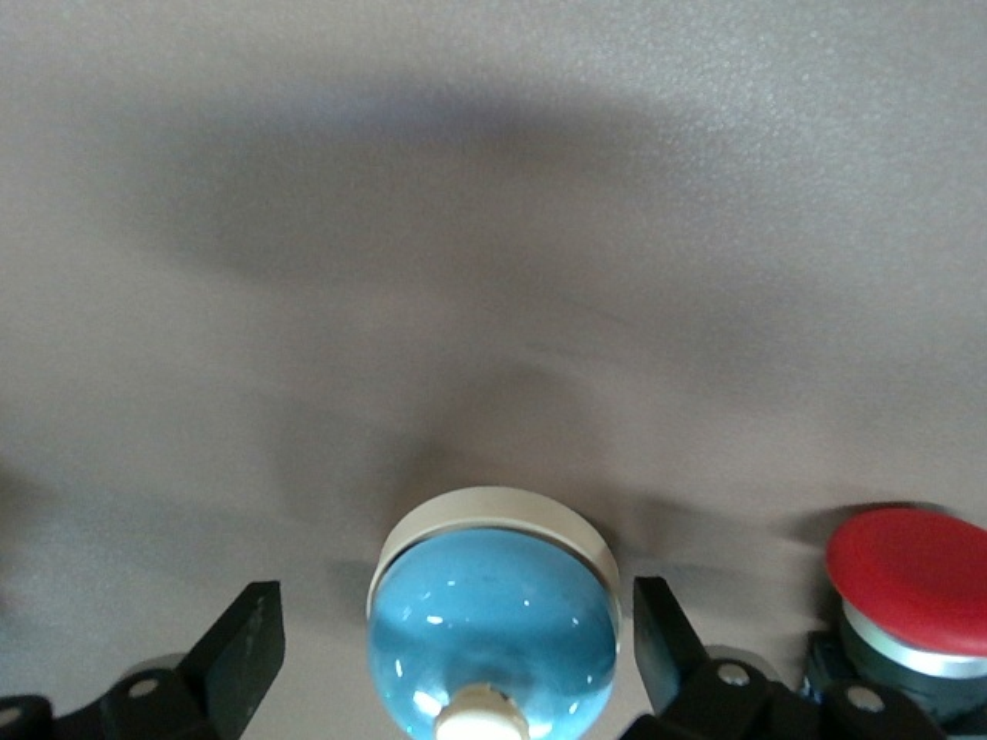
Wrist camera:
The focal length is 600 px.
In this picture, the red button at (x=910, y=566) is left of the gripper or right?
From what I can see, right.
